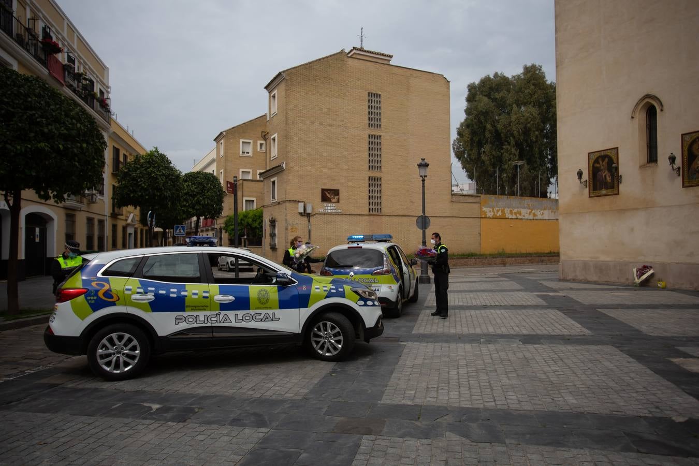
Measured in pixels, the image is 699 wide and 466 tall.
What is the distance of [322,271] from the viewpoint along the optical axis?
1112 cm

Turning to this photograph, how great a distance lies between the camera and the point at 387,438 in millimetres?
4375

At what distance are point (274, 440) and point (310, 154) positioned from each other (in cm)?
2558

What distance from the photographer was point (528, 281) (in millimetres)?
19734

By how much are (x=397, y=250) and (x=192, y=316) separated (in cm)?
652

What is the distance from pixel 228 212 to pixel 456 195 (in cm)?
2728

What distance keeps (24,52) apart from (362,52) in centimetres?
1818

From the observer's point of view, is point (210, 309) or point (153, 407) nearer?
point (153, 407)

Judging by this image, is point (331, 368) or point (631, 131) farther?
point (631, 131)

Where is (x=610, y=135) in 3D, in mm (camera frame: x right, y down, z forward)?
(9337, -3496, 18094)

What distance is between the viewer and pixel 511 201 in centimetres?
3512

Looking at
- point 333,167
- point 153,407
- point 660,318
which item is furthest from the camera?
point 333,167

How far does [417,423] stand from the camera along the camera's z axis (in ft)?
15.4

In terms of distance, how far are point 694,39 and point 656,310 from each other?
9335mm

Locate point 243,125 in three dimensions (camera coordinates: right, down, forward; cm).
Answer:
(-1139, -1150, 5406)

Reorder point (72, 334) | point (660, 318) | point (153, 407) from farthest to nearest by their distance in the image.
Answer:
point (660, 318)
point (72, 334)
point (153, 407)

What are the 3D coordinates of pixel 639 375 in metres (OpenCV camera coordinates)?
(3.57, 1.75, 6.21)

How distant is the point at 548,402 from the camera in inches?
207

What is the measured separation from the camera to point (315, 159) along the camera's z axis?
29.2 metres

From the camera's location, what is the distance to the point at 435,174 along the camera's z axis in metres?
32.3

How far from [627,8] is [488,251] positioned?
63.0 feet

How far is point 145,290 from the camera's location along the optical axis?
6547 millimetres
